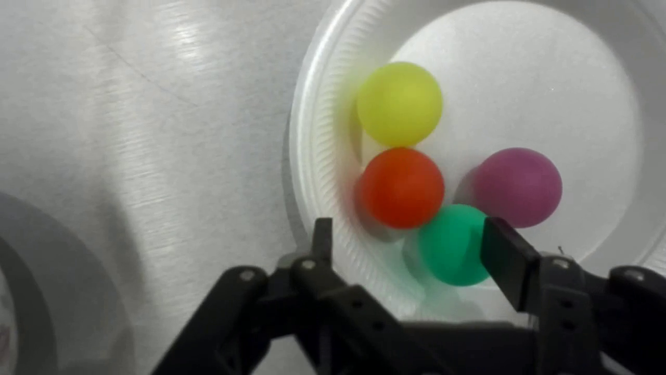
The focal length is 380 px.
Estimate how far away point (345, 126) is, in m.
0.19
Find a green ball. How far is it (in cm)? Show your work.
Position in the image: (451, 245)
Edge pixels: (451, 204), (454, 285)
Size in pixels = √((454 - 451)² + (285 - 204)²) = 81 px
True size ≈ 3.6 cm
Depth = focal length · true size / size in pixels = 380 · 3.6 / 81 = 16.9 cm
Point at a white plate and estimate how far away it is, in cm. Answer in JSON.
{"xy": [551, 78], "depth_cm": 20.1}
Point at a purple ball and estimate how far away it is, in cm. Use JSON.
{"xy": [519, 188], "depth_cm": 16.6}
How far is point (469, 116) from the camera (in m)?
0.20
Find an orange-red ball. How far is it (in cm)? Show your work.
Position in the image: (403, 189)
Edge pixels: (365, 169), (439, 208)
Size in pixels = √((439 - 365)² + (208 - 169)²) = 84 px
True size ≈ 3.8 cm
Depth = focal length · true size / size in pixels = 380 · 3.8 / 84 = 17.2 cm
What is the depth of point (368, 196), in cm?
17.4
